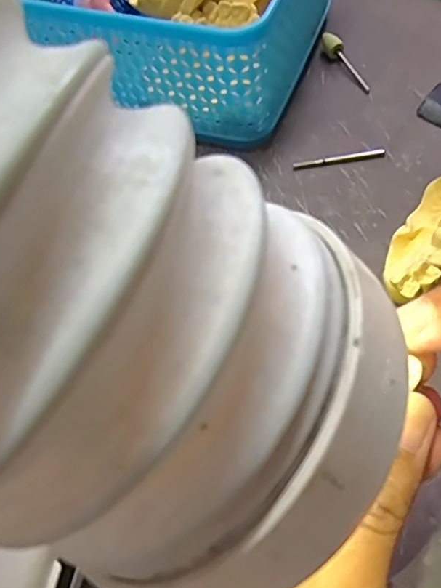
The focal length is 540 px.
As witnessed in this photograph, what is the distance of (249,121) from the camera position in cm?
25.1

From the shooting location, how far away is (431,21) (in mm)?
299

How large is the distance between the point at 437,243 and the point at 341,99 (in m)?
0.12

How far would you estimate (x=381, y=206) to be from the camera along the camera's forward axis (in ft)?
0.79

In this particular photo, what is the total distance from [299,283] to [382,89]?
9.68 inches

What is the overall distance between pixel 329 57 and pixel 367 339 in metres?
0.27

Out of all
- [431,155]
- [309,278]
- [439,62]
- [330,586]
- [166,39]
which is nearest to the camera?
[309,278]

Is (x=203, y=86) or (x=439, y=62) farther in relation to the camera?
(x=439, y=62)

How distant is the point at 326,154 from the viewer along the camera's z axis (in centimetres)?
25.5

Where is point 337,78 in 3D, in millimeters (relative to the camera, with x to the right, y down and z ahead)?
(63, -116, 286)

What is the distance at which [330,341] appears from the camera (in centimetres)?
6.4

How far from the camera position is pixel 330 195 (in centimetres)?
24.6

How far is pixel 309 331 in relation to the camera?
6.3 cm

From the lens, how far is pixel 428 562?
166 mm

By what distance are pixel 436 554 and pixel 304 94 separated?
22.3 centimetres

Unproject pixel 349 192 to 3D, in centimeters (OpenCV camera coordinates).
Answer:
(6.0, -4.7, 24.6)

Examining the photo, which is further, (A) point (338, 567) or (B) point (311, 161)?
(B) point (311, 161)

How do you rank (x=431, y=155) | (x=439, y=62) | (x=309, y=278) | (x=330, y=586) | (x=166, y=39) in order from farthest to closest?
(x=439, y=62) > (x=431, y=155) > (x=166, y=39) > (x=330, y=586) > (x=309, y=278)

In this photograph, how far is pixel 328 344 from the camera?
0.06 meters

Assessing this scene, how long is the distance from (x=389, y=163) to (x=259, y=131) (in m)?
0.06

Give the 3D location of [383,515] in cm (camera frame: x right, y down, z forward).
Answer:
(3.4, 4.7, 11.1)

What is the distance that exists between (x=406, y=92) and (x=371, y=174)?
0.06 metres

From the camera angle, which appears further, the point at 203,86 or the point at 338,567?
the point at 203,86
